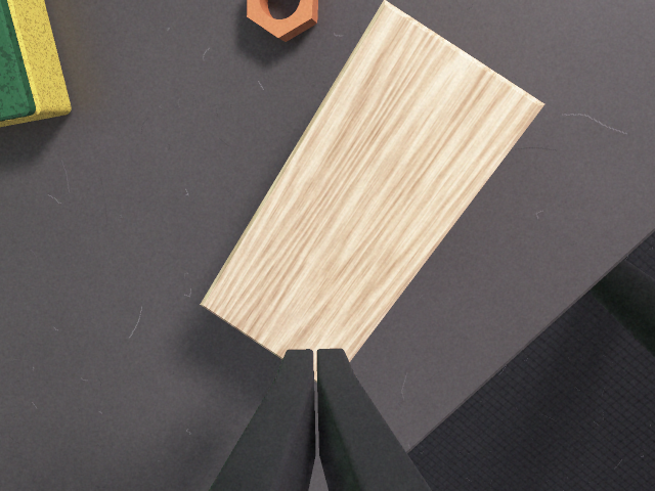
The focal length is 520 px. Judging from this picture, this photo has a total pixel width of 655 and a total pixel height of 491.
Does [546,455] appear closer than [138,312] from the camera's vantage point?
No

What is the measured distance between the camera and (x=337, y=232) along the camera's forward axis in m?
0.17

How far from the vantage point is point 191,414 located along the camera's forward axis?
268mm

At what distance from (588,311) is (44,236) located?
101.7cm

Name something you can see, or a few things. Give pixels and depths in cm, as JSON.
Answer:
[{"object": "block", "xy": [368, 189], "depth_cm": 16.4}]

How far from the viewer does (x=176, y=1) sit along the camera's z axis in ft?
0.71

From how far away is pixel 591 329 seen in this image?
3.407 ft

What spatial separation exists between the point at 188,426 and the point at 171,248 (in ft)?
0.32

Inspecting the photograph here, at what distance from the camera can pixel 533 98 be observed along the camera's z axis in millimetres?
152

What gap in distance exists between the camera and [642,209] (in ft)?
0.70

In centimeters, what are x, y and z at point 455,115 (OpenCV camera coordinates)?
(3.8, -3.8, 15.5)

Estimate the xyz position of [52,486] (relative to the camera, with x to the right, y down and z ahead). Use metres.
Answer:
(-0.159, 0.140, 0.294)

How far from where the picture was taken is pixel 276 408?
0.11 m

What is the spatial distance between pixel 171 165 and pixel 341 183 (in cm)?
10.5

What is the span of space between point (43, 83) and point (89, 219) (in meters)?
0.07

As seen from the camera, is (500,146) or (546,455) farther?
(546,455)

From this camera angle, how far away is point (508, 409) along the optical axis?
3.626ft

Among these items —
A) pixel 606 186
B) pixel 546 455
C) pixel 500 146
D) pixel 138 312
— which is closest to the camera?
pixel 500 146
